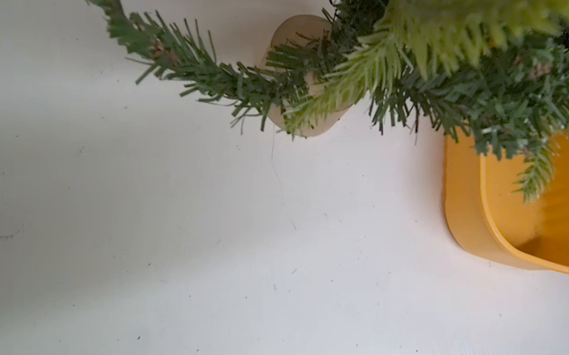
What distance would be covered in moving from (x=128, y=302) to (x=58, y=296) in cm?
3.5

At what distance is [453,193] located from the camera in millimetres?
342

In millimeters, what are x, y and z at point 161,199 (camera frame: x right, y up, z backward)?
(-76, -13, -288)

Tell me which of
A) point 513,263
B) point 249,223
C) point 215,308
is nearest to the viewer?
point 215,308

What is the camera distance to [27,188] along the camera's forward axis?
10.58 inches

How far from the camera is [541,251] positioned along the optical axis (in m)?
0.369

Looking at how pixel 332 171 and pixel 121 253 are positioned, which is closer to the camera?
pixel 121 253

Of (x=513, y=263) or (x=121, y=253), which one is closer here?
(x=121, y=253)

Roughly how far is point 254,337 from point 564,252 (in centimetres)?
30.8

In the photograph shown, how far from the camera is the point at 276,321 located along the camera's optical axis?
0.288 metres

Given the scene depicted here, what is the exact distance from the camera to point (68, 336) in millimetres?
255

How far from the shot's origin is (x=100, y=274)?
0.267 m

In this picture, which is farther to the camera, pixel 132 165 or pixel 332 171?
pixel 332 171

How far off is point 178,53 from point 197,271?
16.0cm

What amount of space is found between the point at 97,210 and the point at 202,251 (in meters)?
0.066

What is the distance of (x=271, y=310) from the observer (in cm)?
28.9

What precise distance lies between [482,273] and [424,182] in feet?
0.333

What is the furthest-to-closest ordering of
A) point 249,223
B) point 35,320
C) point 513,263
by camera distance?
point 513,263, point 249,223, point 35,320

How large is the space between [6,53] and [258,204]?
6.80 inches

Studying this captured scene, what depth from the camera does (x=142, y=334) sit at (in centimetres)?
26.5

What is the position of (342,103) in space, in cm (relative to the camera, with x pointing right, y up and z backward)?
(2.2, 2.5, -14.3)

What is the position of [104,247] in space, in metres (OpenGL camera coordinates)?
(-0.103, -0.040, -0.271)

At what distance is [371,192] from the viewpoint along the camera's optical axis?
1.108ft
